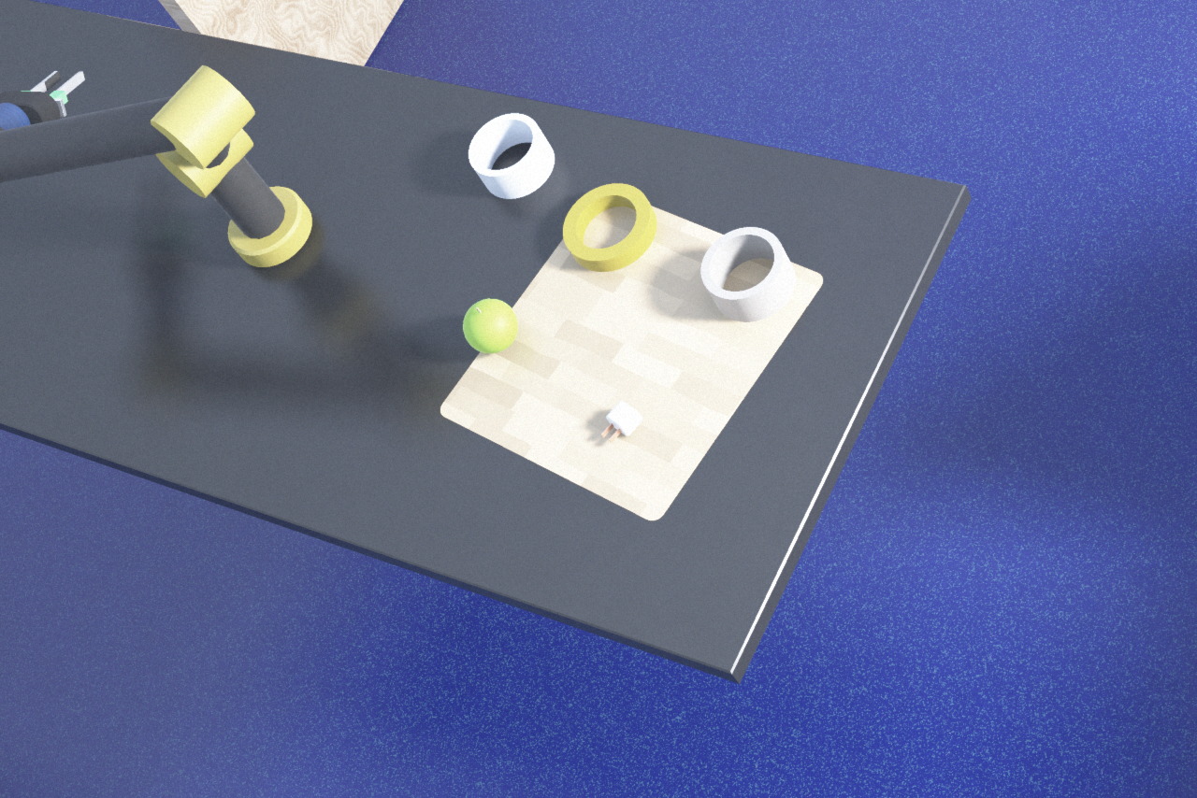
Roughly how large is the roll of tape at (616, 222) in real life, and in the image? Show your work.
Physical size ≈ 10.8 cm
Edges: (571, 253), (648, 202)
Size in the image = √((648 - 571)² + (253 - 202)²) = 92 px
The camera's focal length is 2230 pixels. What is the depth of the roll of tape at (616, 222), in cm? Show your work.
Depth = focal length · physical size / size in the image = 2230 · 10.8 / 92 = 261.8 cm
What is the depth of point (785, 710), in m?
3.124
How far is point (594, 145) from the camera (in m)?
2.718
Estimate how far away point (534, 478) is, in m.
2.496
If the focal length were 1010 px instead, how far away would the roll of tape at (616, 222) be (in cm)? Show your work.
Depth = focal length · physical size / size in the image = 1010 · 10.8 / 92 = 118.6 cm
